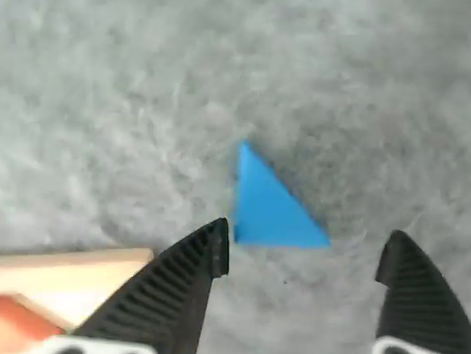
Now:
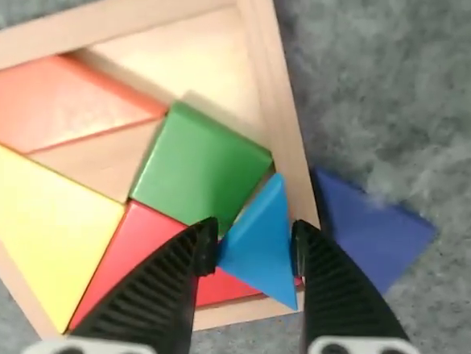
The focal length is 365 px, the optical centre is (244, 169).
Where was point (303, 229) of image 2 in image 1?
on the gripper
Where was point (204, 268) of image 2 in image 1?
on the gripper
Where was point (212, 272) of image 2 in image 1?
on the gripper
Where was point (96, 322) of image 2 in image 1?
on the gripper
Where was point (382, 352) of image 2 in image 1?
on the gripper
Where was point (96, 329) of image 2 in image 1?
on the gripper
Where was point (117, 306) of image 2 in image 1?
on the gripper
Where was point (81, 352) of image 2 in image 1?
on the gripper
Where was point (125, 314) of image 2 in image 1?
on the gripper
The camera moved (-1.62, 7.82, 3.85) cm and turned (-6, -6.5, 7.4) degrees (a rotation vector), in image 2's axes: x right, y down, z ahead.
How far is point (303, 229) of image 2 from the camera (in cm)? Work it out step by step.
Match in image 1: it moves with the camera, so can't triangulate
Depth ≈ 12.6 cm
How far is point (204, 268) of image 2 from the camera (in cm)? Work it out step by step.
Match in image 1: it moves with the camera, so can't triangulate
Depth ≈ 11.2 cm
